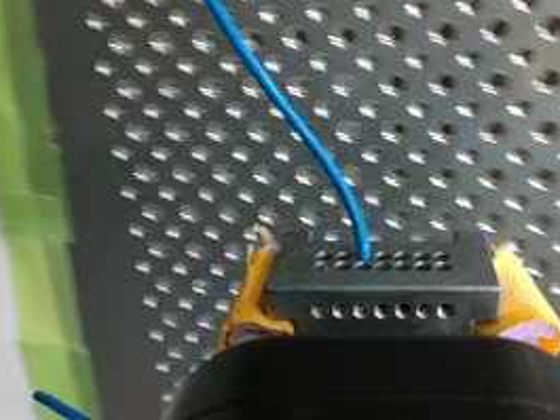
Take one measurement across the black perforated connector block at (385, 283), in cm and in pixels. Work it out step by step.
Actual size ≈ 4.0 cm
Edges: (267, 283), (497, 283)
Apparent size = 497 − 267 = 230 px
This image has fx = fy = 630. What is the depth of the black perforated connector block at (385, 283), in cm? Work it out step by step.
Distance = focal length × actual size / apparent size = 630 × 4.0 / 230 = 11.0 cm
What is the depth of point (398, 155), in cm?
26.7
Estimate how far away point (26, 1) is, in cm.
28.0
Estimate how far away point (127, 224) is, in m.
0.312
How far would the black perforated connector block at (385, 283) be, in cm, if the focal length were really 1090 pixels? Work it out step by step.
Distance = focal length × actual size / apparent size = 1090 × 4.0 / 230 = 19.0 cm
